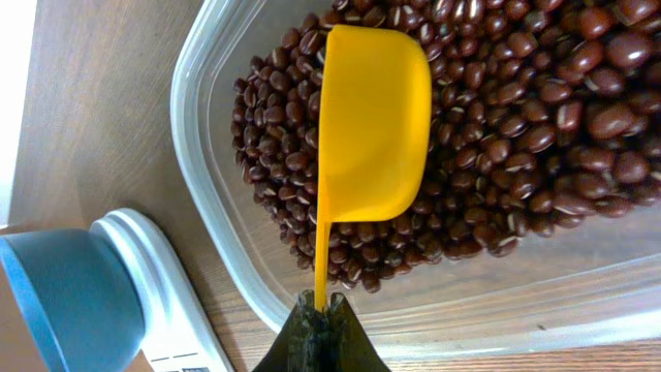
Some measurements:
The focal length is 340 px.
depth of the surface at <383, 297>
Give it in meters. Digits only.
0.184
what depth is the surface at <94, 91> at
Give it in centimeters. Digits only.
34.8
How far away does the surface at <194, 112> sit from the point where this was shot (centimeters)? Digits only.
12.3
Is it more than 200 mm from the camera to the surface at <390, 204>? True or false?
False.
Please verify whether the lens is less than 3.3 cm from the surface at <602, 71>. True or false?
False.
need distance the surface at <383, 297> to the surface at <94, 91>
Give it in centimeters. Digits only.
35.8
